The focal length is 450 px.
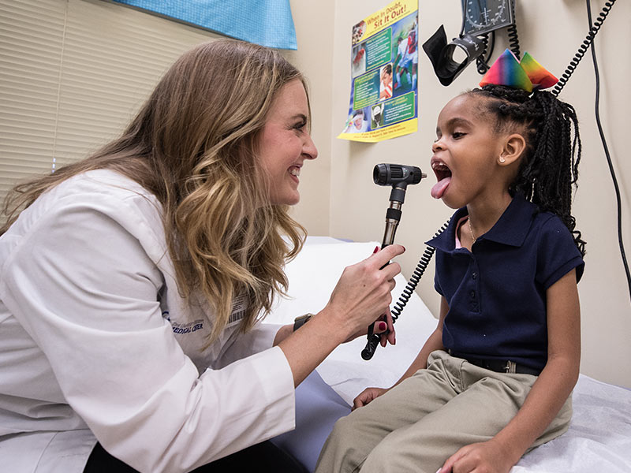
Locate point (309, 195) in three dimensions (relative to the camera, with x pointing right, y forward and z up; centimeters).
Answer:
(-3, 228, 20)

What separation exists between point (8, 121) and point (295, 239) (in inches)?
50.4

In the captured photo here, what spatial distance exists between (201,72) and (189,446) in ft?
2.03

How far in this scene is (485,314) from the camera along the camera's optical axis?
2.86 feet

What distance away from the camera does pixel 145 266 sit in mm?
683

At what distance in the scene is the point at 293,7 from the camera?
220 cm

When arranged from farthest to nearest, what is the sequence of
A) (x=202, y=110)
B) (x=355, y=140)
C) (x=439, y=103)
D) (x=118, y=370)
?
(x=355, y=140)
(x=439, y=103)
(x=202, y=110)
(x=118, y=370)

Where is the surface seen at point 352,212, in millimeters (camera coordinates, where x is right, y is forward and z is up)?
(178, 2160, 115)

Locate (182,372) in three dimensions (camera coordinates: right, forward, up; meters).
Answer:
(-0.19, 0.66, -0.20)

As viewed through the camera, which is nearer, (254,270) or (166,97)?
(166,97)

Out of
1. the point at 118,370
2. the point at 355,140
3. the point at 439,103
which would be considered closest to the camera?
the point at 118,370

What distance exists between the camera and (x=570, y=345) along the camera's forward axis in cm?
77

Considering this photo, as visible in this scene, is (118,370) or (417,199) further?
(417,199)

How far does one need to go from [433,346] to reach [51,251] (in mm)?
788

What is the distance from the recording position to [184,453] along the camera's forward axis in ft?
2.04

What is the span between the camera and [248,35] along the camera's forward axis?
204cm

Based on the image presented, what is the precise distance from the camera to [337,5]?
7.57 feet

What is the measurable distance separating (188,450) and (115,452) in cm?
9

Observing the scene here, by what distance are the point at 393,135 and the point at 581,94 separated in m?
0.77

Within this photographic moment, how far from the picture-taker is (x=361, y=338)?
1.40 metres

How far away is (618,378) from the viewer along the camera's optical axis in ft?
3.76

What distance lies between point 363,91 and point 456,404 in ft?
5.34

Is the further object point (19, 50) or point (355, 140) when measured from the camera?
point (355, 140)
